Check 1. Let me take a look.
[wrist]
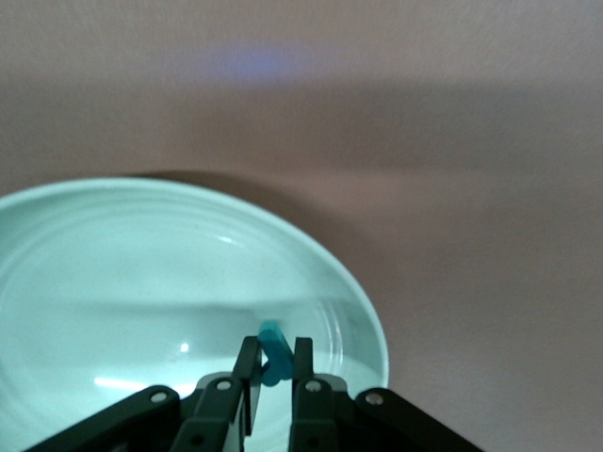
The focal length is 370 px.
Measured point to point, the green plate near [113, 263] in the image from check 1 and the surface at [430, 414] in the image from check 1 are 0.190 m apart.
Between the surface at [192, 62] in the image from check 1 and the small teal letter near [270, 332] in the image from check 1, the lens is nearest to the surface at [192, 62] in the image from check 1.
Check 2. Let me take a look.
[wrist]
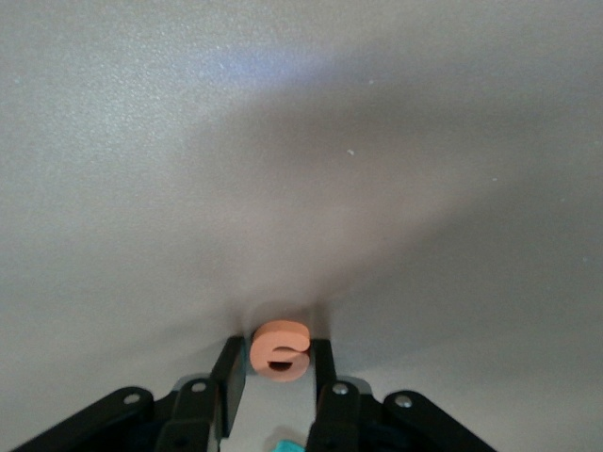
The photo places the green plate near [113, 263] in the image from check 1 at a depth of 0.150 m.
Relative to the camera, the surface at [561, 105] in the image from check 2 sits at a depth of 0.123 m.
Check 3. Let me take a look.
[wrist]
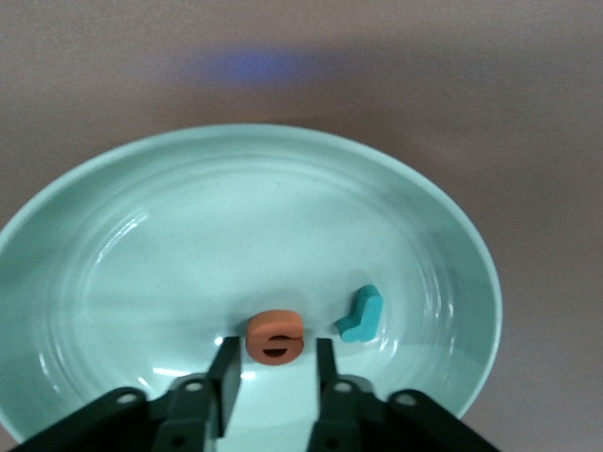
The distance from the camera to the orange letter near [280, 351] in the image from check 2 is 0.147 m.
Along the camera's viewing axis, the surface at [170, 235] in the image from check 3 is 0.137 m out.
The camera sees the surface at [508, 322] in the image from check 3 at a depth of 0.180 m.
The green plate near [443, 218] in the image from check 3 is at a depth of 0.127 m.
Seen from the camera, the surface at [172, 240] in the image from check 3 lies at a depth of 0.138 m.
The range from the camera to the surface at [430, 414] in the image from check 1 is 0.211 m.
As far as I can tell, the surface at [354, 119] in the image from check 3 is 0.128 m from the camera.
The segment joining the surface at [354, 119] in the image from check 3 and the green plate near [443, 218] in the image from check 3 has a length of 0.046 m.
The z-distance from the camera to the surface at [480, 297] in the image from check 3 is 0.143 m.
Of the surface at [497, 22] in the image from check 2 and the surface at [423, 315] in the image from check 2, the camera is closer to the surface at [497, 22] in the image from check 2.
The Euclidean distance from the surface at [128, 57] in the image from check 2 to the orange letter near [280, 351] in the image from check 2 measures 0.121 m.
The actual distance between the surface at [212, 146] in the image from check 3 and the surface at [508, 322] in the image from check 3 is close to 0.163 m.
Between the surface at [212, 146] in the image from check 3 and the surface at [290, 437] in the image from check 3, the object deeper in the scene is the surface at [290, 437] in the image from check 3.
